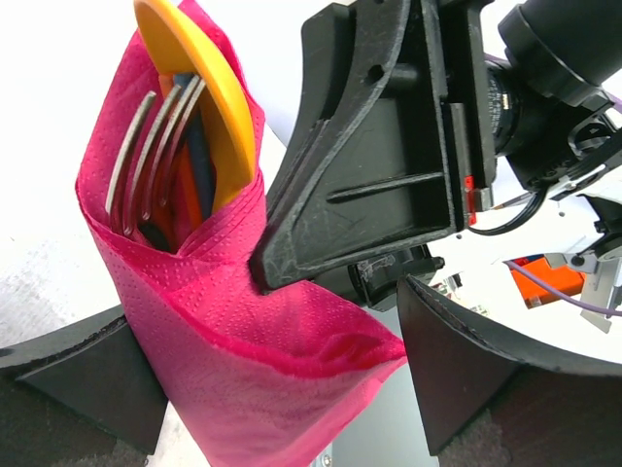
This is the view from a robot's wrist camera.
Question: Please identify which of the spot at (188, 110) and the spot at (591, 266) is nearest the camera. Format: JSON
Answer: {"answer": "spot at (188, 110)"}

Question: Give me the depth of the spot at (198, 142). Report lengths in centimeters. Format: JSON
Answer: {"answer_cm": 8.9}

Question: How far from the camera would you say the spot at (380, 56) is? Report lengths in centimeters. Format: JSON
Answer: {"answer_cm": 13.3}

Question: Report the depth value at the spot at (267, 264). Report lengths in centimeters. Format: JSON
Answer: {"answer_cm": 11.4}

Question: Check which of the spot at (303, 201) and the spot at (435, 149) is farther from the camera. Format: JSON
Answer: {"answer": "spot at (435, 149)"}

